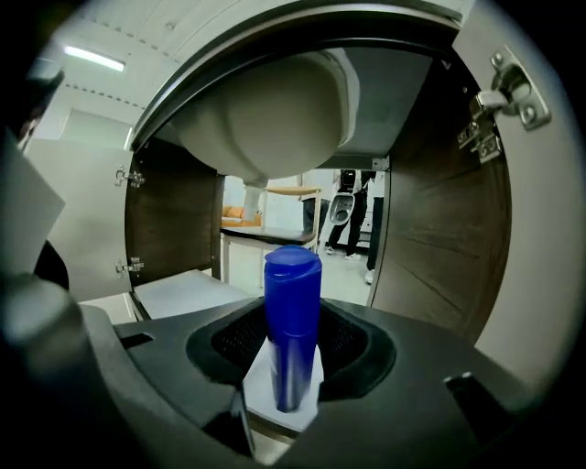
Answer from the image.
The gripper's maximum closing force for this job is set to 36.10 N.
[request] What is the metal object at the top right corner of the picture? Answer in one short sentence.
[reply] It is a cabinet door hinge.
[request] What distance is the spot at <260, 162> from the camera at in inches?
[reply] 11.3 in
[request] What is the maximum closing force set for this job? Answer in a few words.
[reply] 36.10 N
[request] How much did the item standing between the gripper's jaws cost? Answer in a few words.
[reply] Can't tell from the photo.
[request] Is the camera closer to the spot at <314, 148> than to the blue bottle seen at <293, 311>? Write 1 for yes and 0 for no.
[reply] 0
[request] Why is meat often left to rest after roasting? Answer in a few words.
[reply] So it keeps its juices.
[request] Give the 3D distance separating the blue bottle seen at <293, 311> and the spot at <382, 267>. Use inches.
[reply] 15.6 in
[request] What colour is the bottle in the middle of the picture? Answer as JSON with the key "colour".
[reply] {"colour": "blue"}
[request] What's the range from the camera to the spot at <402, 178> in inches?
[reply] 10.5 in
